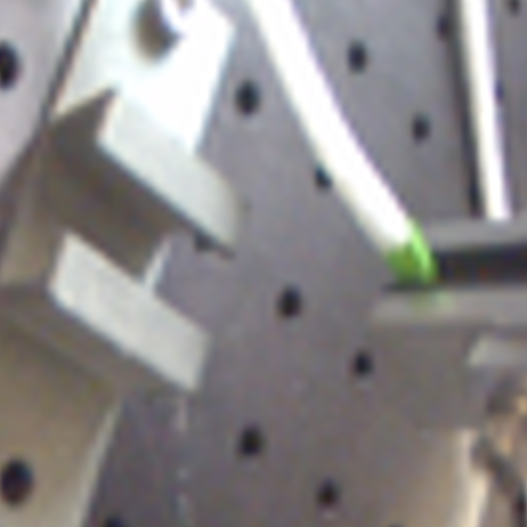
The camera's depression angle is 51°.
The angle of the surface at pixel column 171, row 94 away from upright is 86°.
